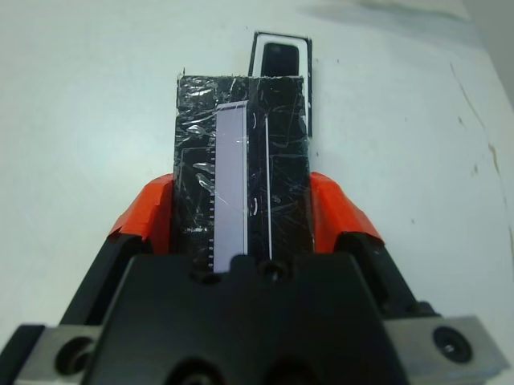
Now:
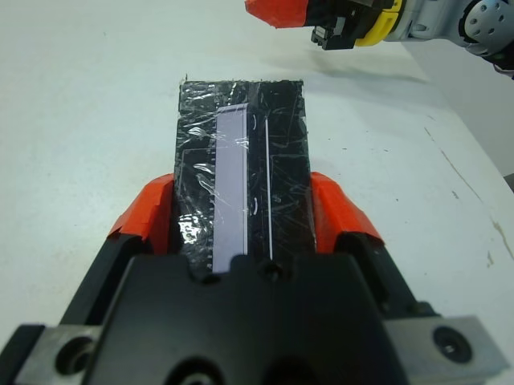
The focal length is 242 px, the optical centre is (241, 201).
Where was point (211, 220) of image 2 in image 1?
moved
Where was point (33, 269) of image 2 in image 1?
[146, 145]
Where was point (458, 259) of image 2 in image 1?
[445, 167]
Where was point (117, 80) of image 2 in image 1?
[185, 19]
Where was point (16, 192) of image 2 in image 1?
[128, 99]
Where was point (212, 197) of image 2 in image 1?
moved
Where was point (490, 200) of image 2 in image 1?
[493, 129]
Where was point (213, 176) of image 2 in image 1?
moved
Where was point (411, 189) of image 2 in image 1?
[421, 114]
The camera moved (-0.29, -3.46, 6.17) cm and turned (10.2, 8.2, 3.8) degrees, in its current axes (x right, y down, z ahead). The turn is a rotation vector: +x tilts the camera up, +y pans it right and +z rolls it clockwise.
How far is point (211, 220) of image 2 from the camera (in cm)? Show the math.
Match in image 1: it moved, so can't triangulate
Estimated depth ≈ 10.4 cm
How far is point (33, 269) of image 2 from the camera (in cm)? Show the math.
Match in image 1: (146, 145)
Lens distortion: small
Without the rotation = (146, 145) rotated by (-10.2, -8.2, -3.8) degrees = (104, 195)
Shift in y = 195 − 269 = -74 px
Pixels from centre = 195 − 201 = -6 px
Depth = (focal length × move down − pixels from centre × move ahead) ÷ shift = (242 × (-3.46) − (-6) × 6.17) ÷ (-74) = (-837.32 − (-37.02)) ÷ (-74) = -800.3 ÷ (-74) = 10.8 cm
